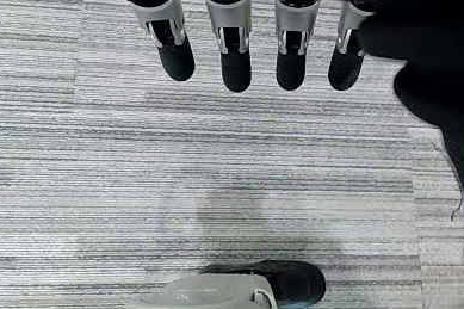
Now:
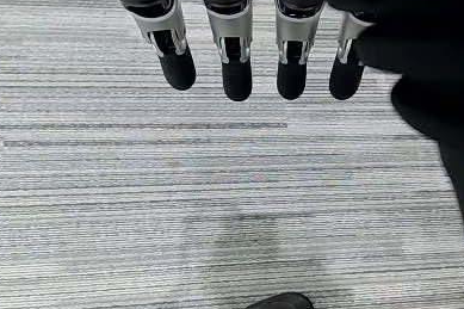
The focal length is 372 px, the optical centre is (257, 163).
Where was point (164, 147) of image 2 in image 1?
out of view
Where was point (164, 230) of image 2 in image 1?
hidden
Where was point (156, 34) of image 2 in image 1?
on the gripper
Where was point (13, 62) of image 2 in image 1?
out of view
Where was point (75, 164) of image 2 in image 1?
out of view
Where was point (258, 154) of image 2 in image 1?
out of view
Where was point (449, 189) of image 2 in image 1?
out of view
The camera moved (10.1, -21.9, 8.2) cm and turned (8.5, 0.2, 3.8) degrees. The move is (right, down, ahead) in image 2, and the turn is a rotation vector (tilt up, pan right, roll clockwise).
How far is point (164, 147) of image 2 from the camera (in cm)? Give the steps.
Same point in image 1: out of view, so can't triangulate
Estimated depth ≈ 63.1 cm
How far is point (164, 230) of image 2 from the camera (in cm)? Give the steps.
Same point in image 1: hidden, so can't triangulate
Estimated depth ≈ 58.2 cm
